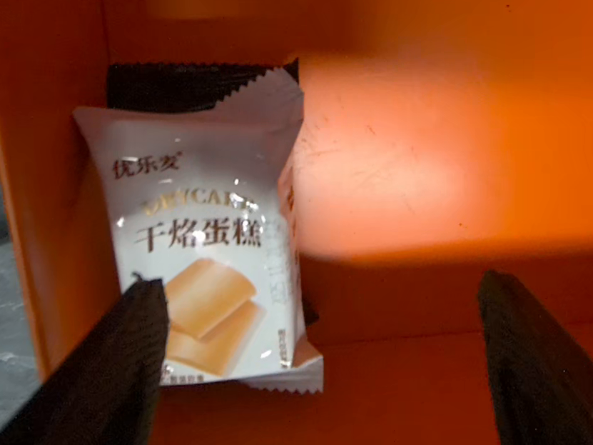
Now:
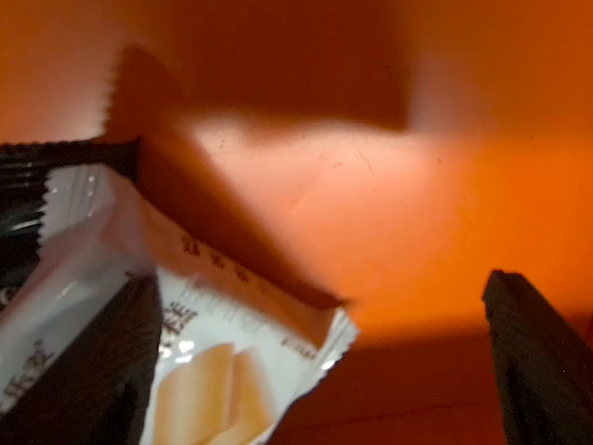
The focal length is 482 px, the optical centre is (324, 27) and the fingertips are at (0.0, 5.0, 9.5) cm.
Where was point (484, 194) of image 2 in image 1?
[582, 133]
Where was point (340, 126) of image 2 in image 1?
[458, 66]
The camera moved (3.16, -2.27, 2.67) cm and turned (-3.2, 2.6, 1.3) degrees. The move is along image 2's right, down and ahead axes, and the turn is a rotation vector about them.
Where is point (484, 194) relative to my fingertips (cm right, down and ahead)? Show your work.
In image 1: (582, 133)
Lens distortion: small
Without the rotation = (582, 133) rotated by (3.2, -2.6, -1.3) degrees = (554, 98)
Shift in y = 98 - 194 = -96 px
Pixels from centre = 98 - 27 = 71 px
Depth = (focal length * move down - pixels from centre * move ahead) / shift = (482 * (-2.27) - 71 * 2.67) / (-96) = (-1094.14 - 189.57) / (-96) = -1283.71 / (-96) = 13.4 cm
Right of the camera: about 4.4 cm
Down from the camera: about 4.3 cm
From the fingertips = (right, down, depth) - fingertips = (4.4, 4.3, 13.4) - (0.0, 5.0, 9.5) = (4.4, -0.7, 3.9) cm
Would the fingertips close on that exact spot? no
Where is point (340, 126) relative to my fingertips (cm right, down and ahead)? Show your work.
In image 1: (458, 66)
Lens distortion: small
Without the rotation = (458, 66) rotated by (3.2, -2.6, -1.3) degrees = (435, 36)
Shift in x = 435 - 340 = 95 px
Pixels from centre = 435 - 324 = 111 px
Depth = (focal length * move right - pixels from centre * move ahead) / shift = (482 * 3.16 - 111 * 2.67) / 95 = (1523.12 - 296.37) / 95 = 1226.75 / 95 = 12.9 cm
Right of the camera = (x - centre x) * depth / focal length = (340 - 324) * 12.9 / 482 = 0.4 cm
Down from the camera = (y - centre y) * depth / focal length = (126 - 27) * 12.9 / 482 = 2.6 cm
From the fingertips = (right, down, depth) - fingertips = (0.4, 2.6, 12.9) - (0.0, 5.0, 9.5) = (0.4, -2.4, 3.4) cm
Would the fingertips close on that exact spot? no
